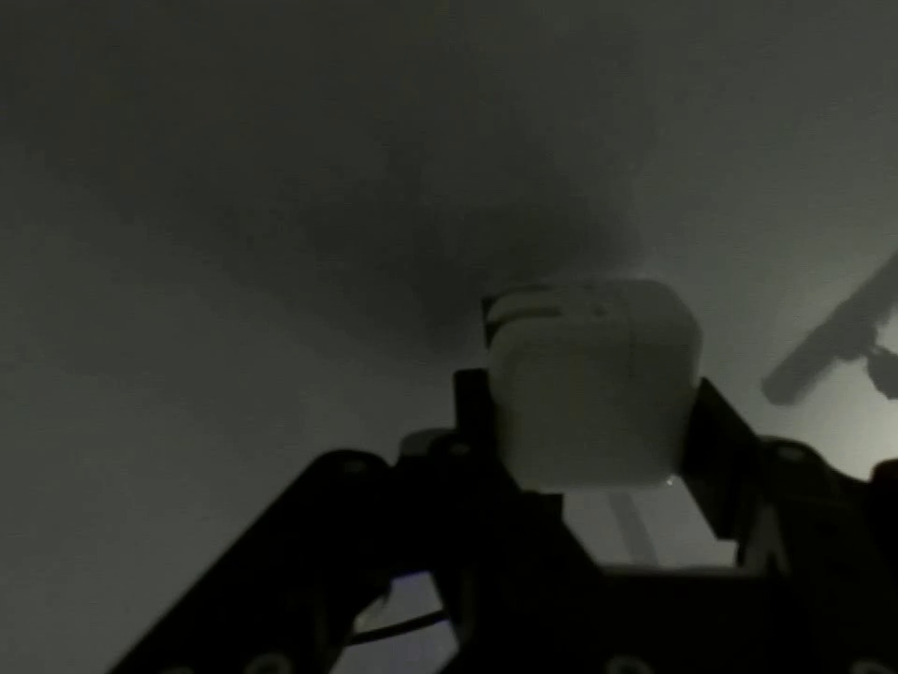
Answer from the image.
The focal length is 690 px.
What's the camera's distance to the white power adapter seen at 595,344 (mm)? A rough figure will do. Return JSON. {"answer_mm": 138}
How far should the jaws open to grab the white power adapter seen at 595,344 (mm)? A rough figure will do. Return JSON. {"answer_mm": 43}
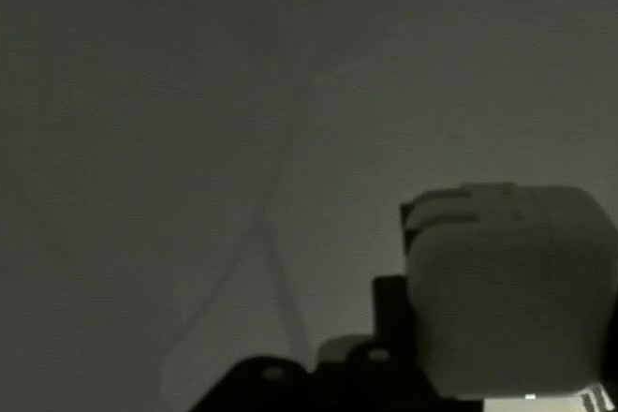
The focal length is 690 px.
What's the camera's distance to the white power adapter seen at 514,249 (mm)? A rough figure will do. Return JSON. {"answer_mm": 139}
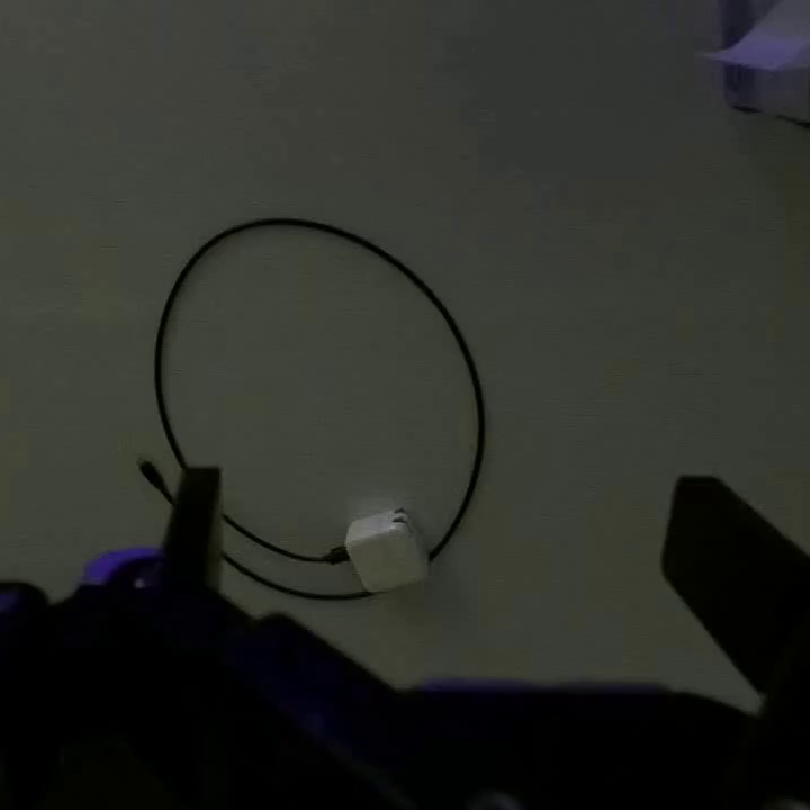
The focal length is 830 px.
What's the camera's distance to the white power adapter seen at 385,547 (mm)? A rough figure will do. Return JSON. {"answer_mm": 550}
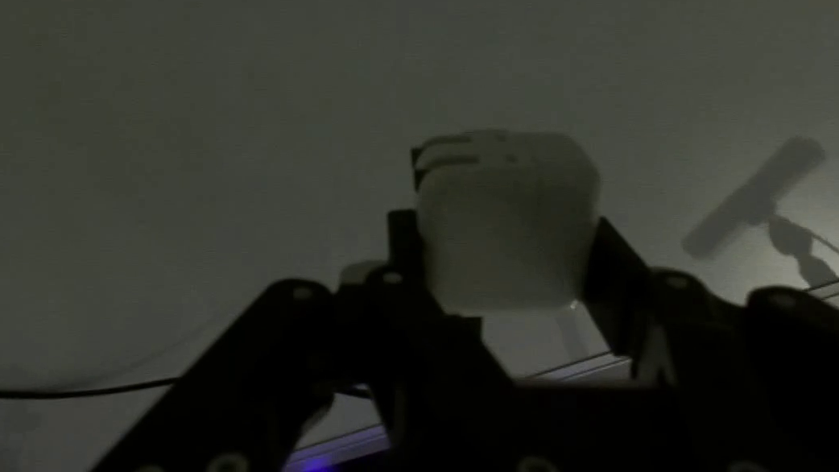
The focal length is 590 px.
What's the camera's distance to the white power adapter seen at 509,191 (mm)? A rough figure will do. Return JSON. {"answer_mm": 140}
